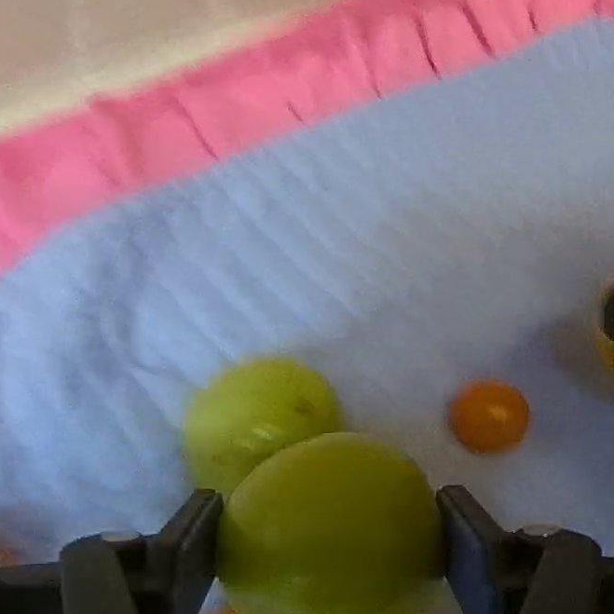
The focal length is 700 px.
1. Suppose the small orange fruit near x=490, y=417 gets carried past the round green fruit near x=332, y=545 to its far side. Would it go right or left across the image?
Left
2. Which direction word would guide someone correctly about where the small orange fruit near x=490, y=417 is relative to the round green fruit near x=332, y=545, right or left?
Right
